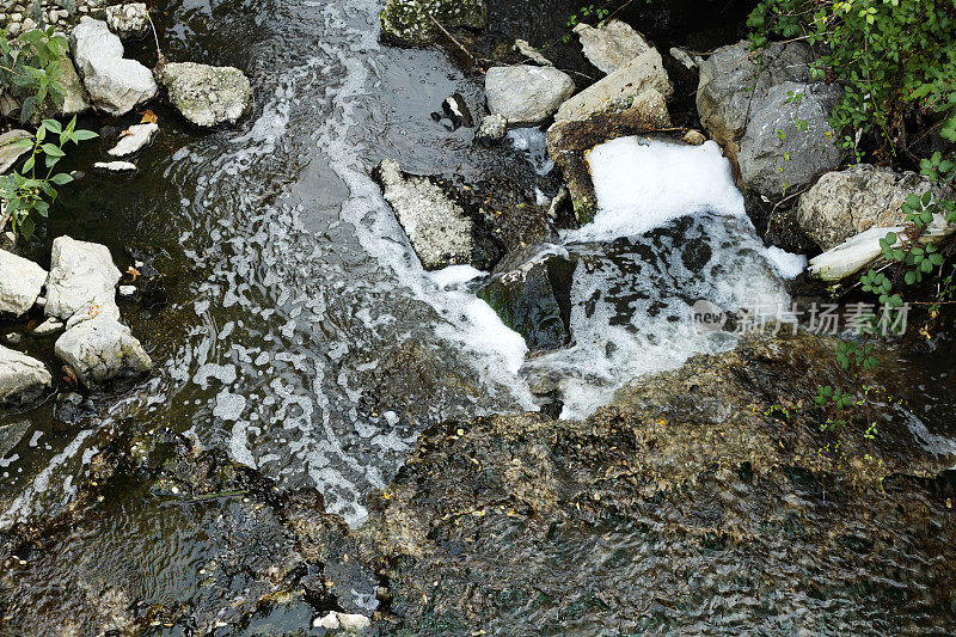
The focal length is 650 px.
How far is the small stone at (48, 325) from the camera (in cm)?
547.3
